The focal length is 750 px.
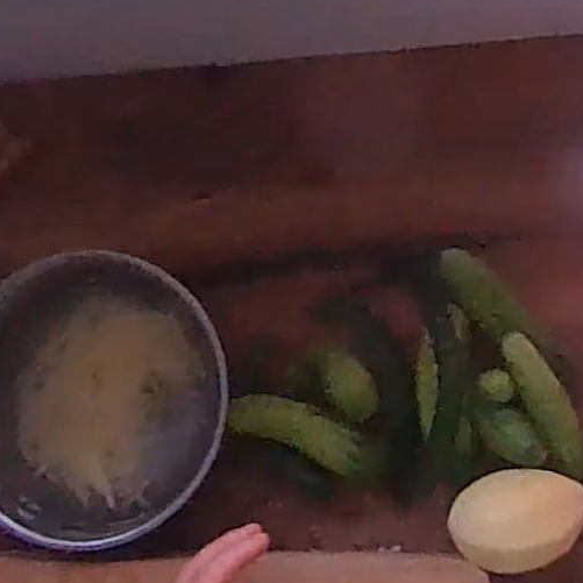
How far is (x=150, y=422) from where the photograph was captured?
57.0 cm

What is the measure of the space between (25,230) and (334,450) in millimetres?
339

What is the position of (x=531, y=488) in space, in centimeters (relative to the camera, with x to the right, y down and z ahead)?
(15.7, 12.9, 47.5)

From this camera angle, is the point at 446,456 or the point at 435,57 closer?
the point at 446,456

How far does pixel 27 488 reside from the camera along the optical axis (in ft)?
1.842

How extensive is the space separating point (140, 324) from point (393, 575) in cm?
26.2

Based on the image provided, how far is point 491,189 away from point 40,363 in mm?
370

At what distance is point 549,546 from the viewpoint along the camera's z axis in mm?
476

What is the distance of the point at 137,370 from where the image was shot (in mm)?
579

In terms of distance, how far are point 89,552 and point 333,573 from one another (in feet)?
0.565

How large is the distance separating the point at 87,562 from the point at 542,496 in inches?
12.57

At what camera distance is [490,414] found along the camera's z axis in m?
0.514

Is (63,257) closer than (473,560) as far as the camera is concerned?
No

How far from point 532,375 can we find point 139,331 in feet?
0.961

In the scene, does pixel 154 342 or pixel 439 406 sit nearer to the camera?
pixel 439 406

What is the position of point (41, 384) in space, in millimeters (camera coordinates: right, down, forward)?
(-188, 71, 577)

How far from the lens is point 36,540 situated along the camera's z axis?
539 mm

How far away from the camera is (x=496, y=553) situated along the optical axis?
48.0 cm

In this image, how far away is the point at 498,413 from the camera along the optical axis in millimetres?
514

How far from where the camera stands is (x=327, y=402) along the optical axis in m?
0.535

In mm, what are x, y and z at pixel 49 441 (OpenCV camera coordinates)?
(-181, 113, 572)
